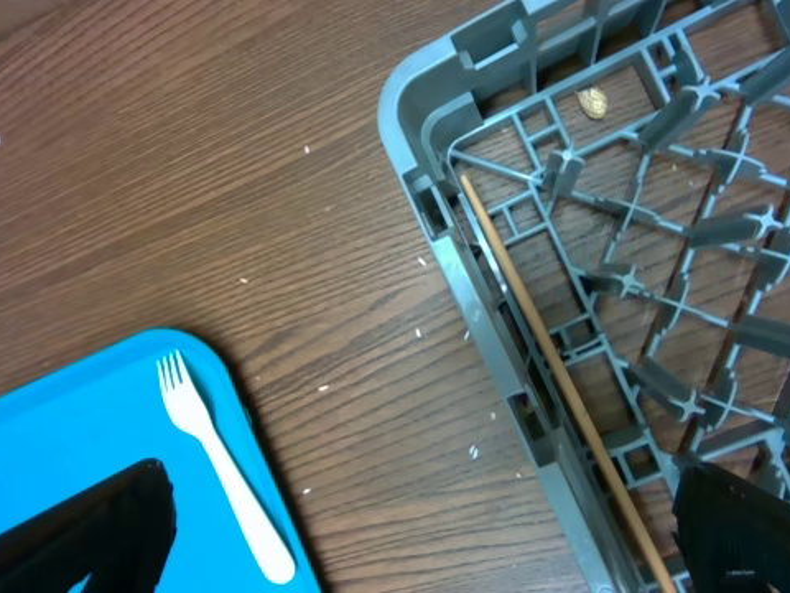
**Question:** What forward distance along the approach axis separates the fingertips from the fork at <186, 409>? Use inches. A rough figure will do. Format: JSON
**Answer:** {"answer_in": 8}

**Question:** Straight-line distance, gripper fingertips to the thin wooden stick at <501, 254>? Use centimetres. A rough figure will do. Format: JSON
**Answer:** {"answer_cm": 20}

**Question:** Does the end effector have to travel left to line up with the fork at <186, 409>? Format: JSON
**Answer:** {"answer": true}

